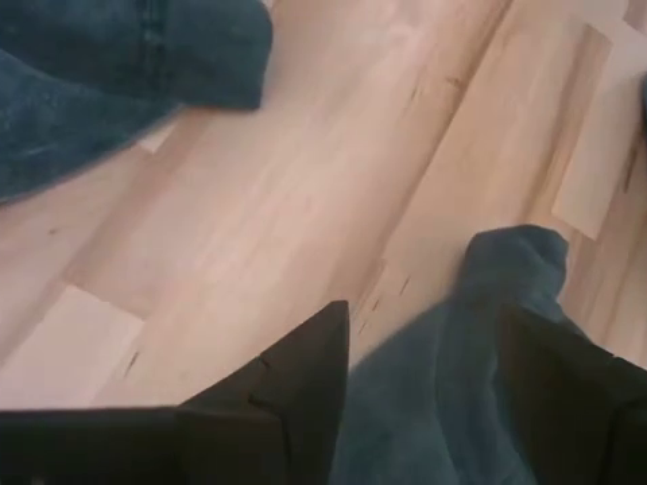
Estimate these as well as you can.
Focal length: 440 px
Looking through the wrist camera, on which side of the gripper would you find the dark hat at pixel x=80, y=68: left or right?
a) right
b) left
b) left
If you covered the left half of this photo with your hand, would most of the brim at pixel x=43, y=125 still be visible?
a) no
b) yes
a) no
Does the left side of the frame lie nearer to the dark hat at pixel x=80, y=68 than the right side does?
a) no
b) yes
b) yes
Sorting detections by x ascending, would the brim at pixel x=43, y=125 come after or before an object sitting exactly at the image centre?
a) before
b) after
a) before
